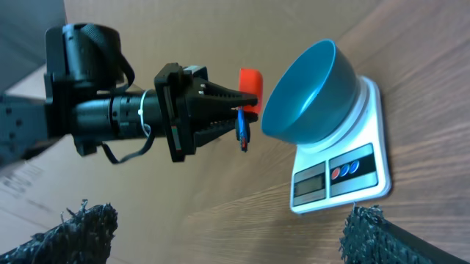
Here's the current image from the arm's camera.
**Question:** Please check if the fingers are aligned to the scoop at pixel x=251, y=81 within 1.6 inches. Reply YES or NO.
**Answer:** YES

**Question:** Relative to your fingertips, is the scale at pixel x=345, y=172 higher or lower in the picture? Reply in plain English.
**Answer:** In the picture, the scale at pixel x=345, y=172 appears higher than the fingertips.

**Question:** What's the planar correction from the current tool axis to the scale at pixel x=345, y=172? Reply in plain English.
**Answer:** Move the gripper 5.5 inches right and 3.9 inches down.

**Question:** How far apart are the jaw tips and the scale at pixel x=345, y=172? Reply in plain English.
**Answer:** Something like 9.7 inches.

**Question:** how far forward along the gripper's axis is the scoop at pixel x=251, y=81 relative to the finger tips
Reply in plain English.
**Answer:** I'd say 8.5 inches.

